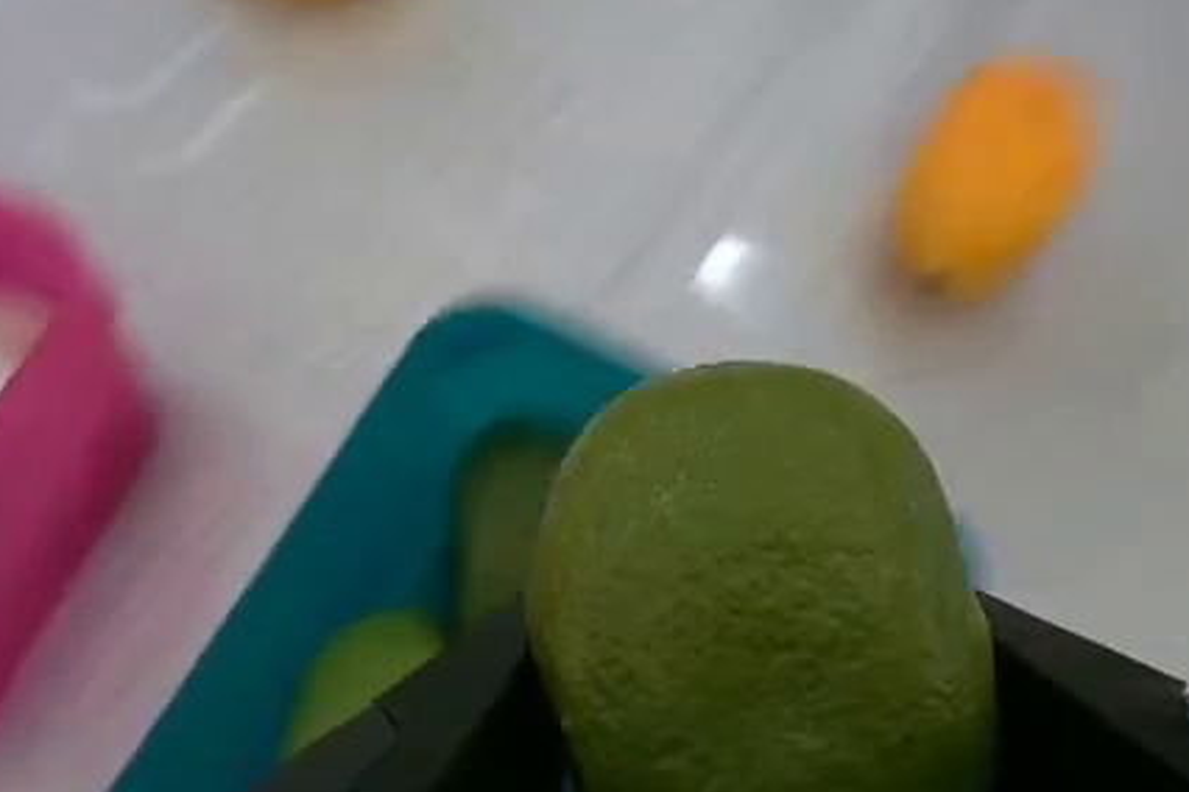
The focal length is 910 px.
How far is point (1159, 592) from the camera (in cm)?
25.8
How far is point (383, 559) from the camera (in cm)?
19.5
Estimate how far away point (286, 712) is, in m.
0.18
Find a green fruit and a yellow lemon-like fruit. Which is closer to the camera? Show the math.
Green fruit: at (766, 640), depth ≈ 7.3 cm
Yellow lemon-like fruit: at (995, 179), depth ≈ 24.6 cm
Comparison: 7.3 < 24.6
Closer: green fruit
